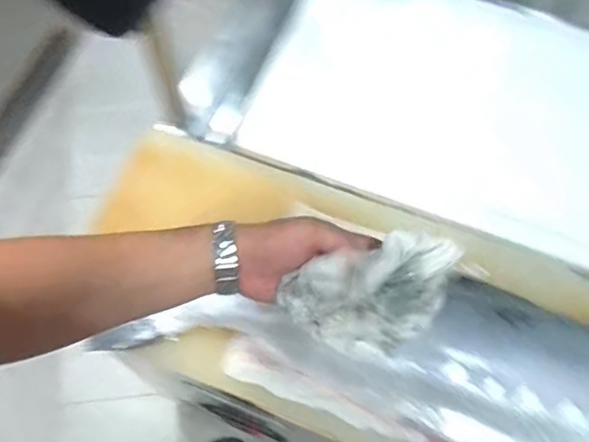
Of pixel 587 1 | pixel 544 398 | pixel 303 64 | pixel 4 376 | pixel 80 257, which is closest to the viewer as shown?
pixel 80 257

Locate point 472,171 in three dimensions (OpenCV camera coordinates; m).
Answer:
(0.275, -0.077, 0.881)

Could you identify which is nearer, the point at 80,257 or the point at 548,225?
the point at 80,257

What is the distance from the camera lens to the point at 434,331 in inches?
24.11

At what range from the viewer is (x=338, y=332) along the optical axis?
1.483 feet

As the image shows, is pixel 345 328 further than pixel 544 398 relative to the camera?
No

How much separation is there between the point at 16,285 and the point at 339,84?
1.936 ft

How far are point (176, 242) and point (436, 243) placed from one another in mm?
210

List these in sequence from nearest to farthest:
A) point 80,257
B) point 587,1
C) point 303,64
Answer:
point 80,257 → point 303,64 → point 587,1

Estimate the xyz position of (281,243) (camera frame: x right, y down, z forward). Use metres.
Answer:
(-0.010, 0.018, 0.450)

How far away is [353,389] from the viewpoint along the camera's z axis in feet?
2.044

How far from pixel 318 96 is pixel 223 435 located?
35.16 inches

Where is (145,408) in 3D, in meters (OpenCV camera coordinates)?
(-0.377, 0.473, 1.403)

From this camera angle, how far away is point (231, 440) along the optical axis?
4.407 feet

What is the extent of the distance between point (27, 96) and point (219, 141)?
43.79 inches

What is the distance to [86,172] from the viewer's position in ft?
5.705

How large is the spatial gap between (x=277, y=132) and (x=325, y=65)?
128 mm

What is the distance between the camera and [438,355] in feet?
1.974

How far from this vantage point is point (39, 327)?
42.0 cm

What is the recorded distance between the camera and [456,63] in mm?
898

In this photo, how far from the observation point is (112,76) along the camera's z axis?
1.659 m

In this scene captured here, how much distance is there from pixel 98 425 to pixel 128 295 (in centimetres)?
112.4

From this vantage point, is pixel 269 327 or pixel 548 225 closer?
pixel 269 327
